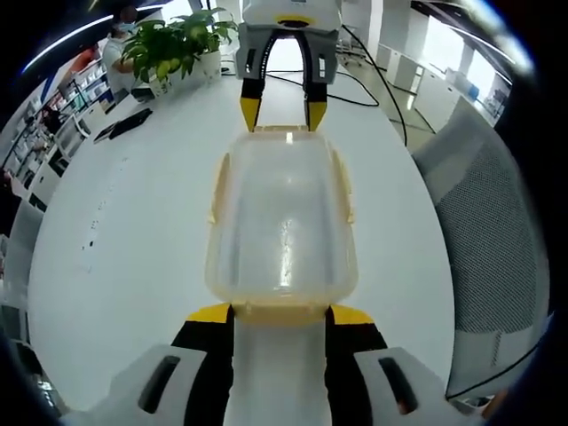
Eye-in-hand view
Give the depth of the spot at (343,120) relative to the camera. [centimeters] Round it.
The camera is 32 cm from the spot at (343,120).
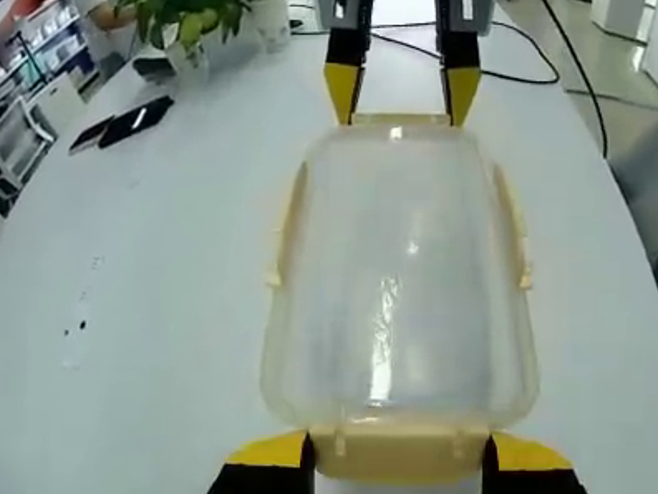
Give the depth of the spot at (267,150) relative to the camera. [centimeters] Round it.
The camera is 40 cm from the spot at (267,150).
